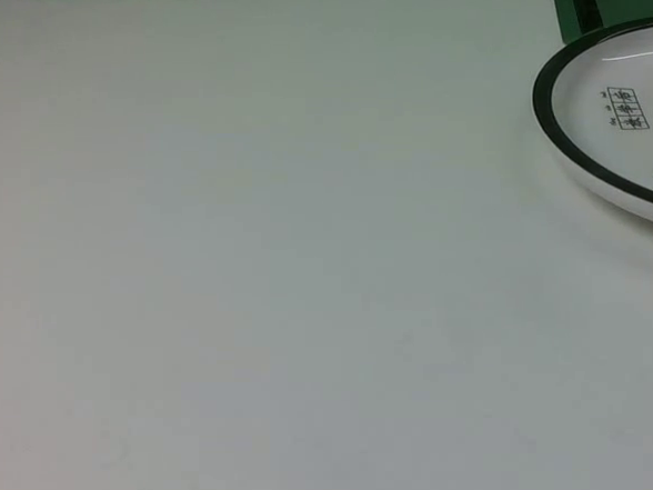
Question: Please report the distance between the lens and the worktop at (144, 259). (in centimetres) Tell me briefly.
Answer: 38.8 cm or so.

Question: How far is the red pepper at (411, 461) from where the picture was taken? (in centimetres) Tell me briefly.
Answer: This photo doesn't show any red pepper.

